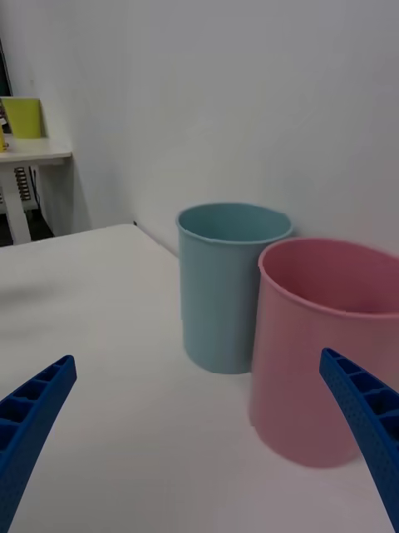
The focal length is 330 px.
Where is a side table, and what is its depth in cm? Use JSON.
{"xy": [34, 151], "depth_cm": 157.6}
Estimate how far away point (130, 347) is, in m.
0.547
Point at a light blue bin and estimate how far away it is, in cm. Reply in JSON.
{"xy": [219, 291], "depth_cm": 42.5}
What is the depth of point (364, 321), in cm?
26.5
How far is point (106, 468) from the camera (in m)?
0.368
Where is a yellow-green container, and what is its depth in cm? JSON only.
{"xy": [22, 117], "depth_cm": 189.6}
